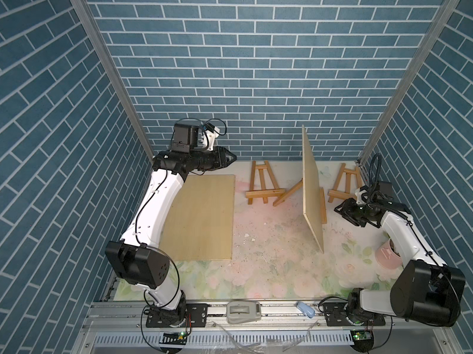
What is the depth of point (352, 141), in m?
1.179
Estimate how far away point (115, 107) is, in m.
0.920
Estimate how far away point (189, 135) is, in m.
0.582
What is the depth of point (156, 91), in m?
0.951
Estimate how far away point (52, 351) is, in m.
0.624
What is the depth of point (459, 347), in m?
0.703
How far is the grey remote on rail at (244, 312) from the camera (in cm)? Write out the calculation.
Actual size ~ 7.7 cm
Opposite edges: (244, 301), (244, 324)
Size in the image = 324 - 301 = 23 px
Focal length ~ 220 px
Distance = focal length * actual size / size in the image = 220 * 7.7 / 23 = 73.7 cm
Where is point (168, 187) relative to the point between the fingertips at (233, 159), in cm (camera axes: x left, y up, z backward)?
12.6, -8.9, 25.7
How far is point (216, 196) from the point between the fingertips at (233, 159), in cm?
35.7
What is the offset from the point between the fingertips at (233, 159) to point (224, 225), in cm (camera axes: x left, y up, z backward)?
5.5, -27.4, -22.2
